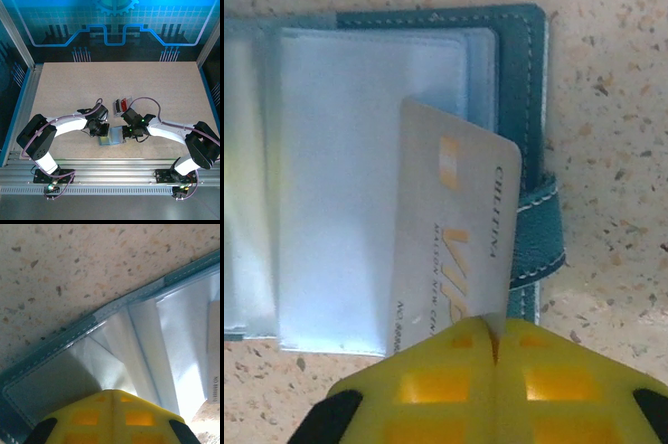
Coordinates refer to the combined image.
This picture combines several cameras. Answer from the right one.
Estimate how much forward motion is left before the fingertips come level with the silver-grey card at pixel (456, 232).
about 15 millimeters
